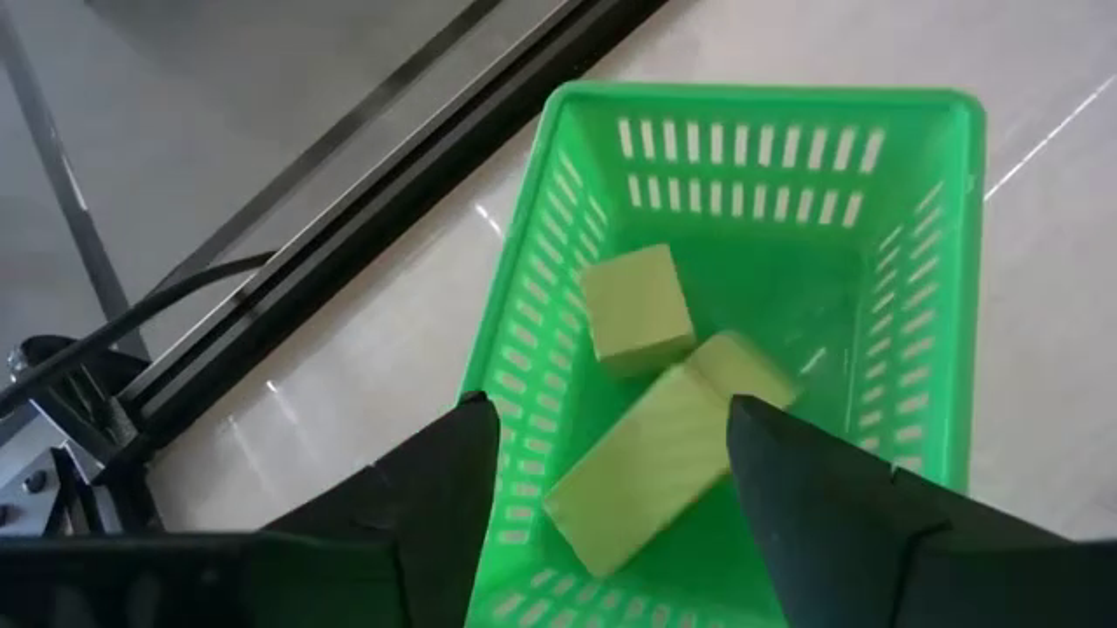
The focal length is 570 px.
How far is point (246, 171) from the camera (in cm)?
161.5
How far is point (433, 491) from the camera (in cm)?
6.9
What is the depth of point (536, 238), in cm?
17.0
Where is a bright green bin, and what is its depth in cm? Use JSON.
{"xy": [526, 323], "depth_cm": 17.0}
